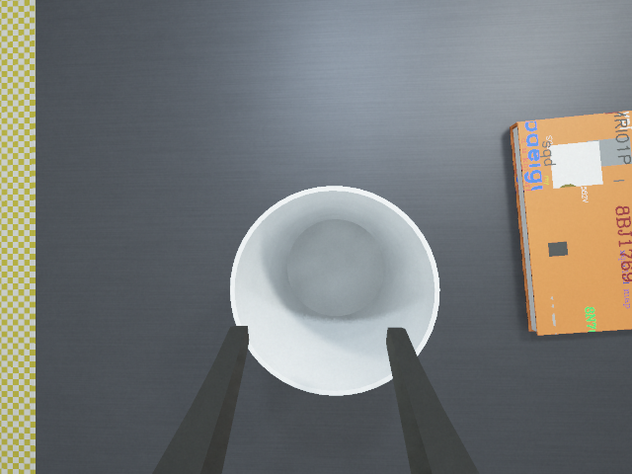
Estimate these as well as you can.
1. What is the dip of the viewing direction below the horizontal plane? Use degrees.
86
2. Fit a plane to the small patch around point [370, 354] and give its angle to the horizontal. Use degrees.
89
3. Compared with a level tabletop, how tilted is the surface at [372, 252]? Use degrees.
0
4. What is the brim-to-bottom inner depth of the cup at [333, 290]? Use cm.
14
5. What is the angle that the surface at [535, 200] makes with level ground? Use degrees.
0
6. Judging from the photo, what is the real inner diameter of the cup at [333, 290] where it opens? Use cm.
9
